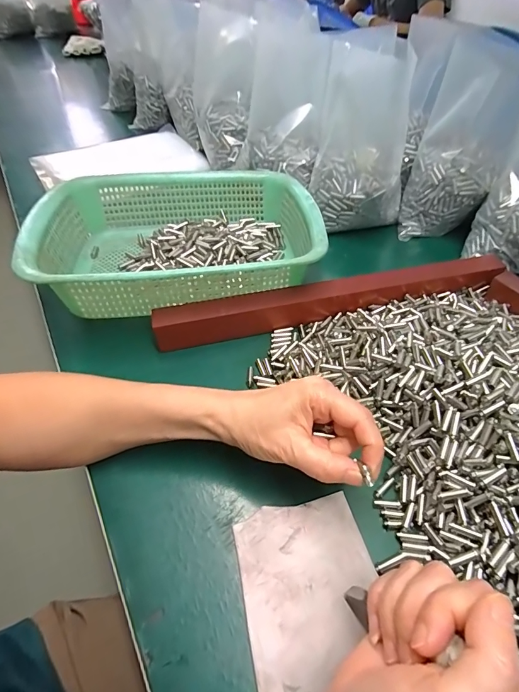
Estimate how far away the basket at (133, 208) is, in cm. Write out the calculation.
Edges: (13, 250), (328, 240)
Real size ≈ 36.9 cm
Size in the image = √((328 − 13)² + (250 − 240)²) = 315 px
Focal length ≈ 370 px
Distance from the camera = focal length × real size / size in the image = 370 × 36.9 / 315 = 43.3 cm
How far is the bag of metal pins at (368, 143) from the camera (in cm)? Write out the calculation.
Edges: (372, 30), (350, 230)
Real size ≈ 27.0 cm
Size in the image = √((372 − 350)² + (230 − 30)²) = 201 px
Distance from the camera = focal length × real size / size in the image = 370 × 27.0 / 201 = 49.7 cm
